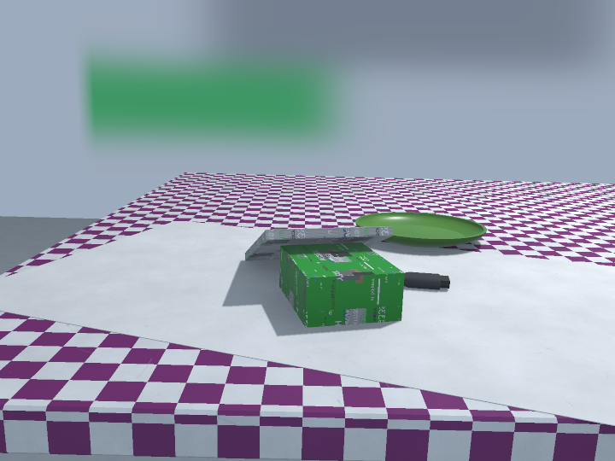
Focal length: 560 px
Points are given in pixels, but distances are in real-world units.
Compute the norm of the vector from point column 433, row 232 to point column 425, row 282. 23.4 centimeters
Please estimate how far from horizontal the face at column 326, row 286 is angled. 90°
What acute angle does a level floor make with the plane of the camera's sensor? 77°
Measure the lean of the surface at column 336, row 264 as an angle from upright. 90°
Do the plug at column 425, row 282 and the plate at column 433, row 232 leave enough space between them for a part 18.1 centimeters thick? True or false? False
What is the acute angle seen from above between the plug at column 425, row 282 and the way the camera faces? 82°
